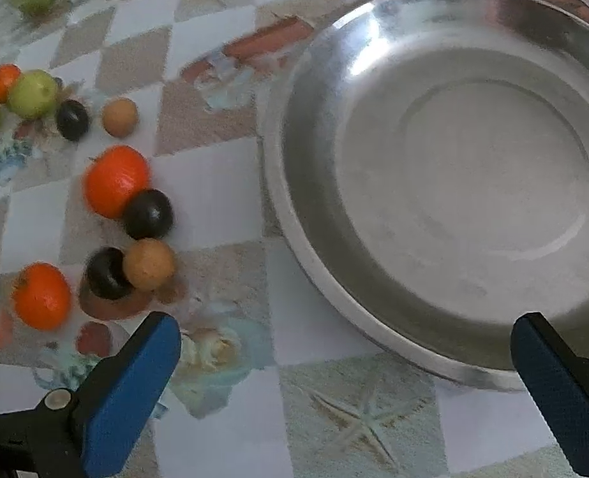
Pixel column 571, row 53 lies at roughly 17.7 cm from the camera.
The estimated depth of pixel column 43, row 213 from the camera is 22.8 cm.
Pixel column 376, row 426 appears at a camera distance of 15.5 cm.
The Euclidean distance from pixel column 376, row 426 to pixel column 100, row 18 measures 38.6 cm.
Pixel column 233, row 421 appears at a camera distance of 16.6 cm.
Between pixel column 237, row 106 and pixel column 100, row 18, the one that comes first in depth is pixel column 237, row 106.
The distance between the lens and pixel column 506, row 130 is 19.0 cm.
